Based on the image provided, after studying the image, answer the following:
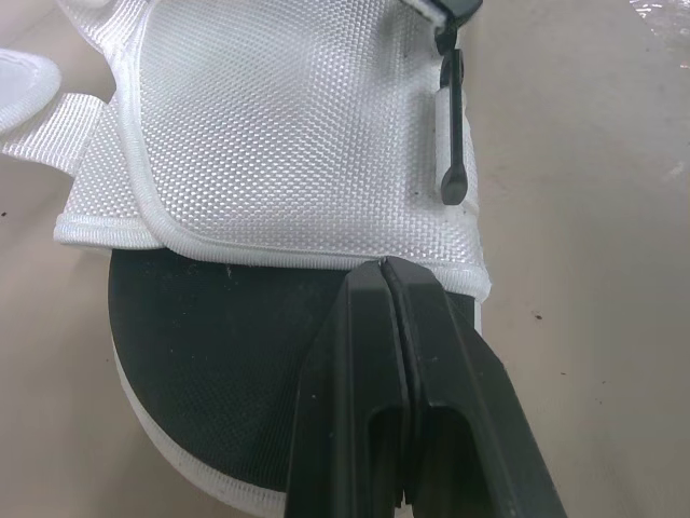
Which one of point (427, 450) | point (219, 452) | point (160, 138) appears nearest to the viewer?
point (427, 450)

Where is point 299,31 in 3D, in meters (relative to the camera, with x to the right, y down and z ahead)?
(-0.014, -0.065, 0.121)

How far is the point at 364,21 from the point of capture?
119 mm

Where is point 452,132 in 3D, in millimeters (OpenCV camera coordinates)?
(25, -30, 100)

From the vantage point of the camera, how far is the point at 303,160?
0.106 metres

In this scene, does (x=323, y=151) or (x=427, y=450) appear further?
(x=323, y=151)

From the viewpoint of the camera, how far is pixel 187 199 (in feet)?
0.348

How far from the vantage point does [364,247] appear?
9.6 centimetres

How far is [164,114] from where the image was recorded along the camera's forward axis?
0.394 feet

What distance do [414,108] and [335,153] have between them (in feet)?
0.081

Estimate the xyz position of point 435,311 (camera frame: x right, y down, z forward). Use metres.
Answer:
(0.014, 0.008, 0.067)

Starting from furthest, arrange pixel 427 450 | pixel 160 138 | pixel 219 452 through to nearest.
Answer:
pixel 160 138, pixel 219 452, pixel 427 450

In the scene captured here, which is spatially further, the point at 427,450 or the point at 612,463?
the point at 612,463

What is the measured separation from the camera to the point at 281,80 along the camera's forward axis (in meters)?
0.115

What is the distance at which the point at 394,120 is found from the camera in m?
0.109

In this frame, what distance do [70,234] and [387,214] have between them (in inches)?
3.35

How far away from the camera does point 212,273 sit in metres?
0.103

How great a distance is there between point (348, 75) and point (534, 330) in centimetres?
9.5

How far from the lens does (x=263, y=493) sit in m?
0.080

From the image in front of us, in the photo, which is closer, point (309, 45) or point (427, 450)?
point (427, 450)

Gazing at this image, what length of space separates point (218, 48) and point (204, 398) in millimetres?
100

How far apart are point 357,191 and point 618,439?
97mm
